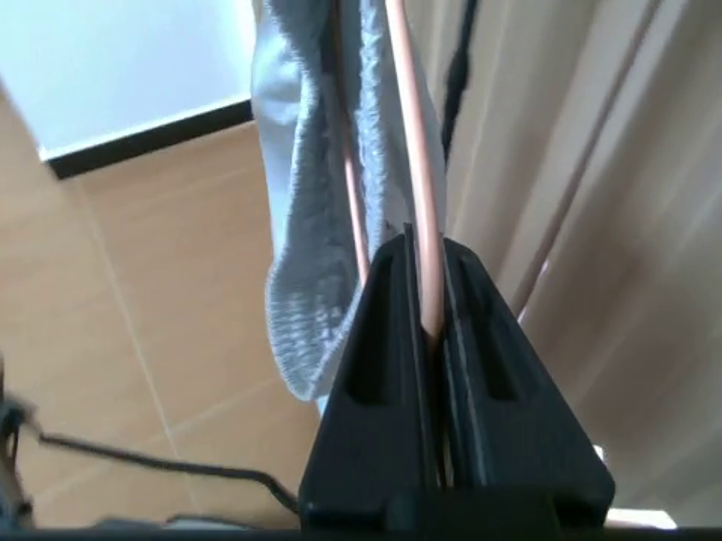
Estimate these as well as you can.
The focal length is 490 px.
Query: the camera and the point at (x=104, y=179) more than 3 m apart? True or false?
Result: False
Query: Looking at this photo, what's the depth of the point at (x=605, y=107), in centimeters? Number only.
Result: 61.0
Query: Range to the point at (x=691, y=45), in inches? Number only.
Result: 19.2
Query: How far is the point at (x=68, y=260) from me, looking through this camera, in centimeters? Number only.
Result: 151.2
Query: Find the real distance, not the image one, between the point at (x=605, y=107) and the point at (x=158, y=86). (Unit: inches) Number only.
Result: 62.2
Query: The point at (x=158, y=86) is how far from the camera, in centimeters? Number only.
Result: 174.1
